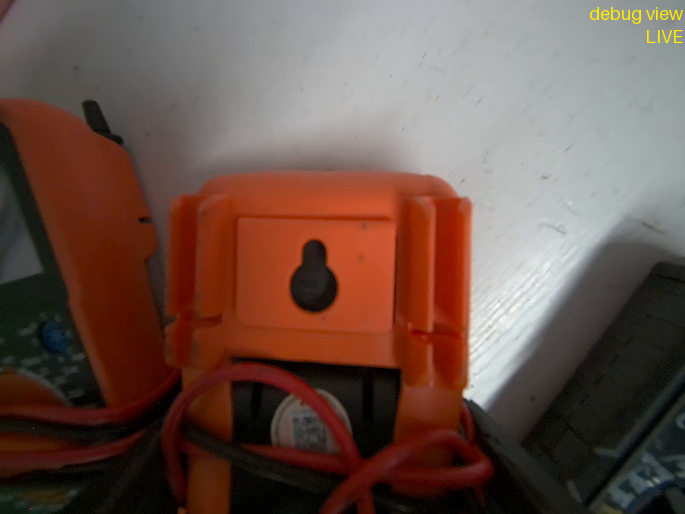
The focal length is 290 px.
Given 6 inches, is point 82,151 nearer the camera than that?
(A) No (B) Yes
B
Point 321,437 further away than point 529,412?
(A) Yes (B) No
B
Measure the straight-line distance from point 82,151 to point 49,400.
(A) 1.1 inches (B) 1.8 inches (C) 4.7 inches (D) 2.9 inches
D
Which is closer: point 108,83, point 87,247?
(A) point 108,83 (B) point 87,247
B
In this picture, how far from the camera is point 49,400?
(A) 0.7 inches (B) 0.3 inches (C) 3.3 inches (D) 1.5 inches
C
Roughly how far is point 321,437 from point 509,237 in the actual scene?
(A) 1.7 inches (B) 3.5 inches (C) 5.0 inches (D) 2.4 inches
B
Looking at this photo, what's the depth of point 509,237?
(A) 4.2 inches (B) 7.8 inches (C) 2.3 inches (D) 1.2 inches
A
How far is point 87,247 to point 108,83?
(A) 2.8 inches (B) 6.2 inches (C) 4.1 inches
A
